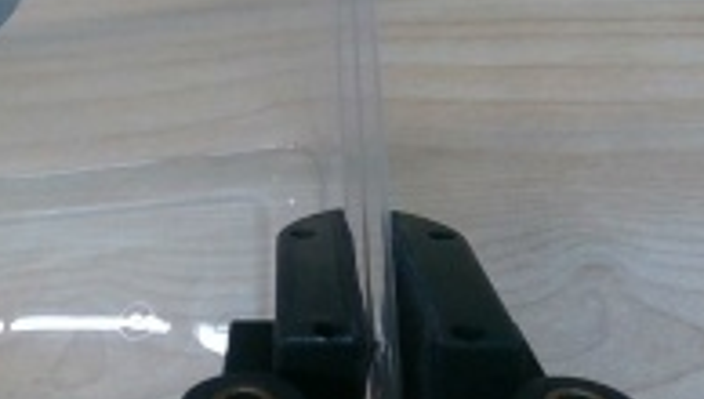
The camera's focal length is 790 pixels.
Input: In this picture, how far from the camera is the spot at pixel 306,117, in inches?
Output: The spot at pixel 306,117 sits about 7.2 in away.
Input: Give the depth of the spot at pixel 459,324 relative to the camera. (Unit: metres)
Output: That's 0.081 m.
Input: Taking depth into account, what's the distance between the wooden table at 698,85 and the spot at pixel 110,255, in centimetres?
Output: That's roughly 13.2 cm.
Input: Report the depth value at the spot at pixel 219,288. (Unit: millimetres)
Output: Depth: 165 mm.
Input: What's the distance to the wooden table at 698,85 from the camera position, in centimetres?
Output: Roughly 17.6 cm.
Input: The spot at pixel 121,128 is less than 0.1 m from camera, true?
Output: No.
